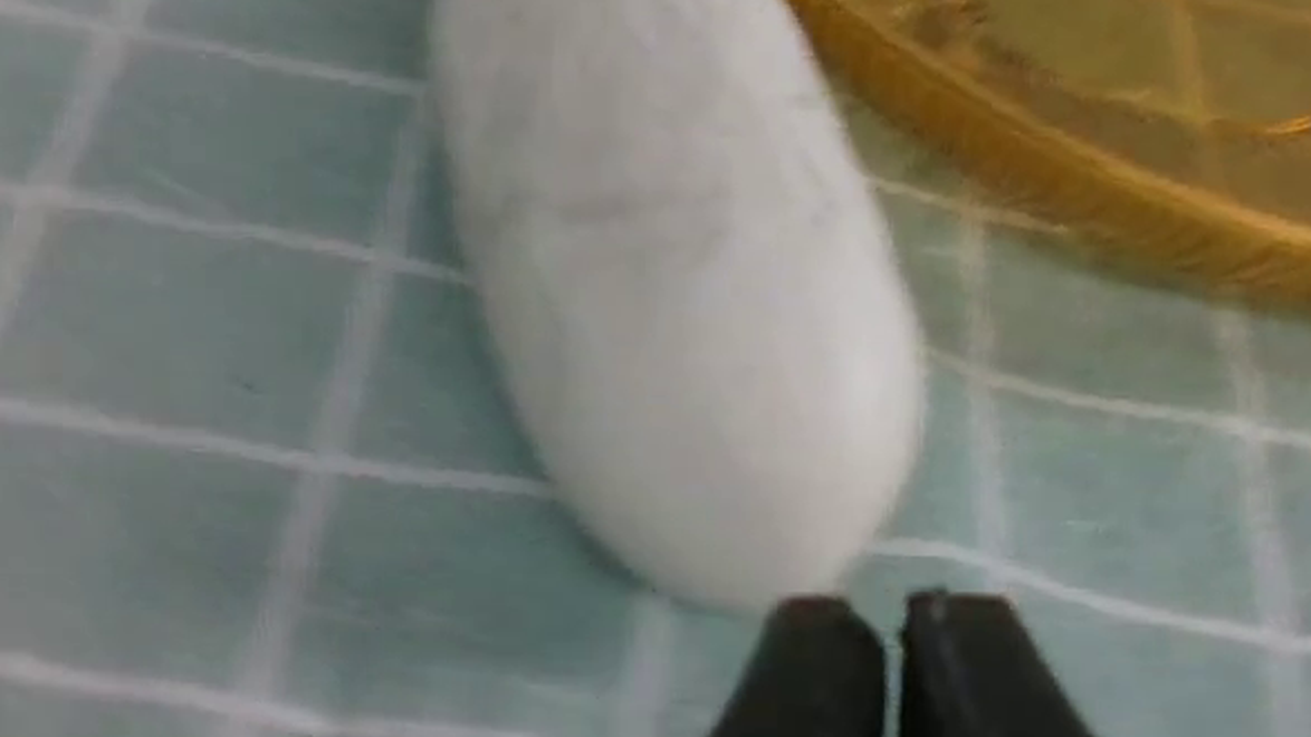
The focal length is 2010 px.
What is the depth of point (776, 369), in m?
0.244
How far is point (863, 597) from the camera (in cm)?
27.4
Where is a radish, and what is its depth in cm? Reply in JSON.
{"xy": [664, 208], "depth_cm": 25.2}
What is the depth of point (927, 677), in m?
0.102
